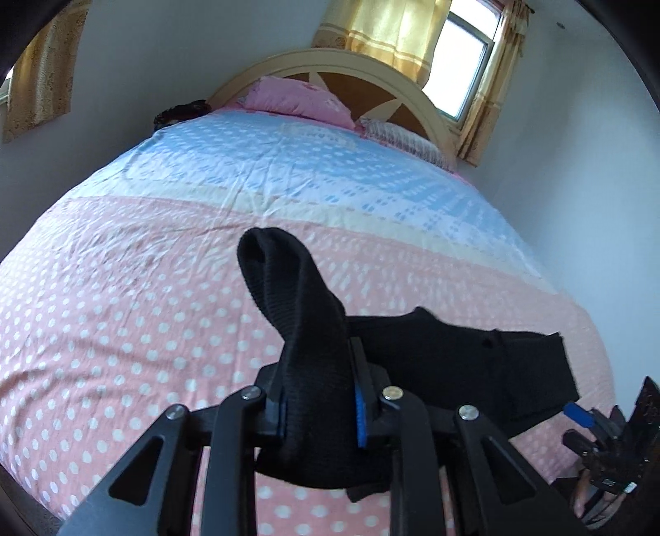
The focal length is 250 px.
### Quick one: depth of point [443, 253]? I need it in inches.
Approximately 17.5 inches

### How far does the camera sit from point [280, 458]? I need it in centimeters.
Approximately 6.8 centimeters

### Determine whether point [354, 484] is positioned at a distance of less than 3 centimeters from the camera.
No

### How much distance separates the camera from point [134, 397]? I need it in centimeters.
Approximately 13.6 centimeters

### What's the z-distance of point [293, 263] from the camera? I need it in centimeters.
Approximately 13.5 centimeters

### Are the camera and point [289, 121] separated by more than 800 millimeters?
Yes

